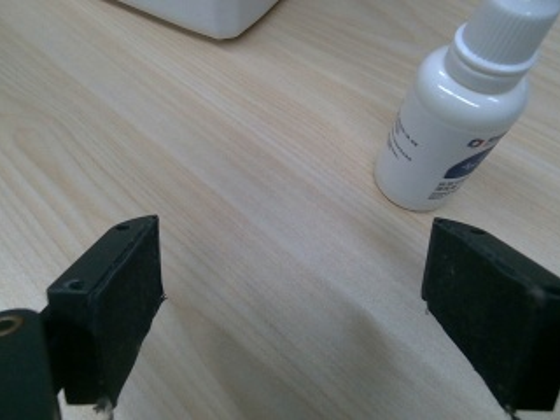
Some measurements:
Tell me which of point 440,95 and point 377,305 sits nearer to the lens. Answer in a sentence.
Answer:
Comparing how far point 440,95 and point 377,305 are from the camera, the nearer is point 440,95.
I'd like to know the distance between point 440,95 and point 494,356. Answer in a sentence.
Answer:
Point 440,95 and point 494,356 are 2.7 inches apart.
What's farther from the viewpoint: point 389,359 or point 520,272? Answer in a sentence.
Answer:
Between point 389,359 and point 520,272, the more distant from the lens is point 389,359.
